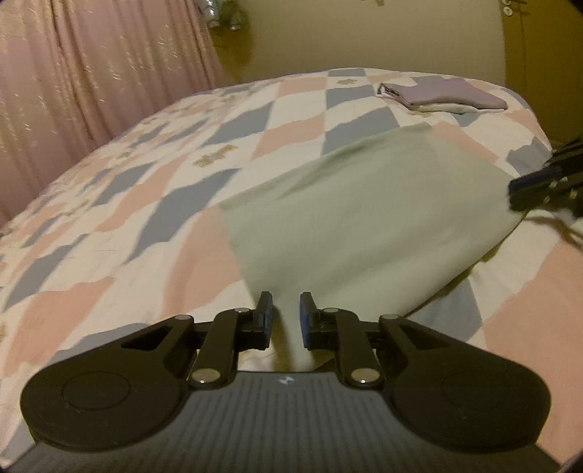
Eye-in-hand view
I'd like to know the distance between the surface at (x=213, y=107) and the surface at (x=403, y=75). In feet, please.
About 2.3 feet.

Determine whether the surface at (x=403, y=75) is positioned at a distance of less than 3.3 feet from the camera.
Yes.

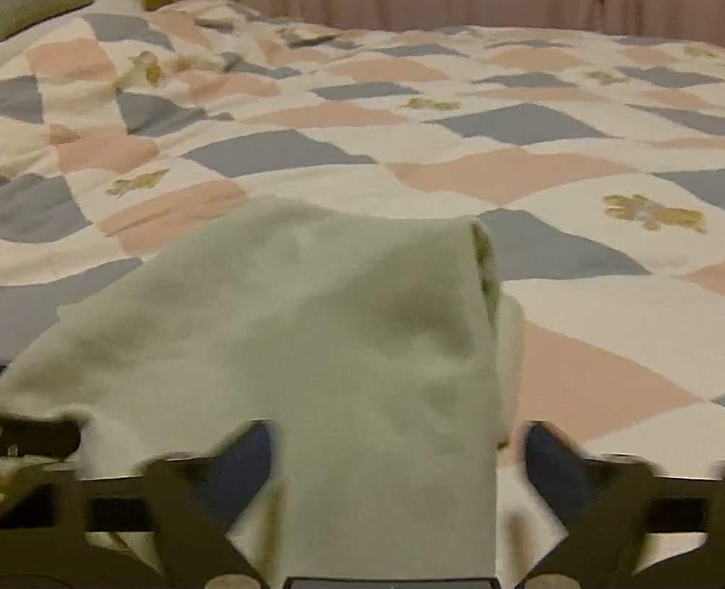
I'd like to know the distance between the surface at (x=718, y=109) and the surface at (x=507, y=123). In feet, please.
About 1.3 feet.

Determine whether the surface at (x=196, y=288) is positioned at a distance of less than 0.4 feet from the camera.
No.

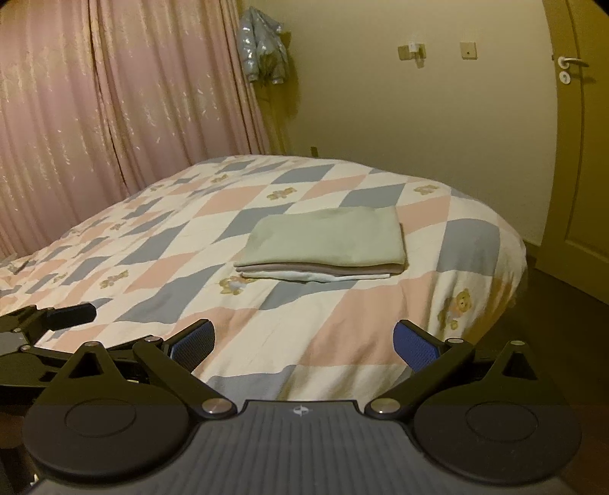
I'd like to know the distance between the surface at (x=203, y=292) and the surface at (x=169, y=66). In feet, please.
About 6.5 feet.

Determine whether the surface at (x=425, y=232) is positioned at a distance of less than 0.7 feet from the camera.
No.

